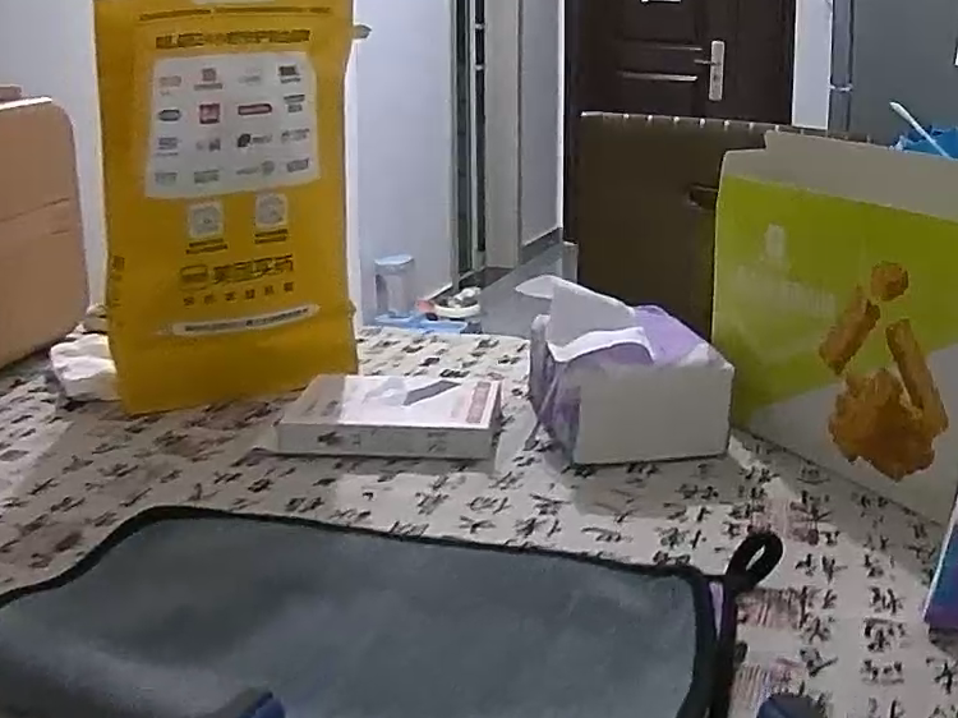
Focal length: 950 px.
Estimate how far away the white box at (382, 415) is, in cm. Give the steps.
True size ≈ 13.4 cm
Edges: (281, 414), (499, 418)
Size in pixels = √((499 - 281)² + (418 - 414)²) = 218 px
Depth = focal length × true size / size in pixels = 950 × 13.4 / 218 = 58.4 cm
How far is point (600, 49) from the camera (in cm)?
439.5
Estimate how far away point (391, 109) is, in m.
2.964
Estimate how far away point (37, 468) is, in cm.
55.3
